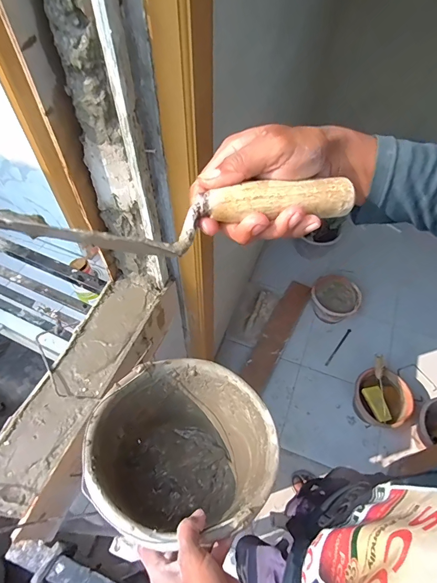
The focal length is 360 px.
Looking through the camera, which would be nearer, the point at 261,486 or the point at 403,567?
the point at 403,567

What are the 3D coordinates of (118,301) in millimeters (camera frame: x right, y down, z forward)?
(-201, 21, 722)

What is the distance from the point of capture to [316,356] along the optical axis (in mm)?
1739

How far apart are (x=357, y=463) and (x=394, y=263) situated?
37.46 inches

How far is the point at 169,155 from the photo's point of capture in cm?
53.5

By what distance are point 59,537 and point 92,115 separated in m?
0.675

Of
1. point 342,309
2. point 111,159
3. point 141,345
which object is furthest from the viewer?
point 342,309

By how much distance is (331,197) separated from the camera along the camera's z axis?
0.982 feet

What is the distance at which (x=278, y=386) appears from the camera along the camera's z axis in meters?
1.645

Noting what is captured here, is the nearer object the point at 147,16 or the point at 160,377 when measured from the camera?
the point at 147,16

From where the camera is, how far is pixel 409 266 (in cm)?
175.1

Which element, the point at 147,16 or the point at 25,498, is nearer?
the point at 147,16

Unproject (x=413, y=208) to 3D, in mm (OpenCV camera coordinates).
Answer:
(189, -81, 349)

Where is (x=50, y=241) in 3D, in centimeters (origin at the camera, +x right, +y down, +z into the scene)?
(-110.4, -33.0, 235.7)

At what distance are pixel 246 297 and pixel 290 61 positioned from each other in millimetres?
1193

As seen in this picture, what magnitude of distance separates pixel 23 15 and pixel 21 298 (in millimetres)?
1447

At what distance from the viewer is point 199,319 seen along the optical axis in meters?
0.906

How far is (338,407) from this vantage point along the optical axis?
1.588m

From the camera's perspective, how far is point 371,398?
4.799 ft

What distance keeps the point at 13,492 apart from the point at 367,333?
1657 millimetres

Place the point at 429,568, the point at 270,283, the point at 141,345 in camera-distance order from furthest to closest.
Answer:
1. the point at 270,283
2. the point at 141,345
3. the point at 429,568

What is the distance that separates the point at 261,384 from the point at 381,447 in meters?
0.552

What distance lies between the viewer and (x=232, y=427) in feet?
1.936
